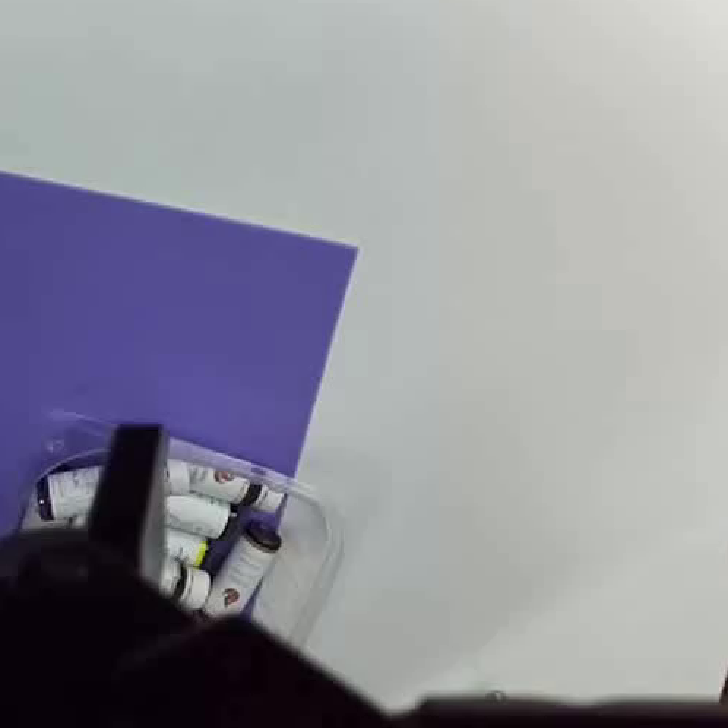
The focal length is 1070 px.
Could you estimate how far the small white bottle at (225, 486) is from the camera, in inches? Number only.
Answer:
23.3
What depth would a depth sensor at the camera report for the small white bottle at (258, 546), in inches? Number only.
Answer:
24.0
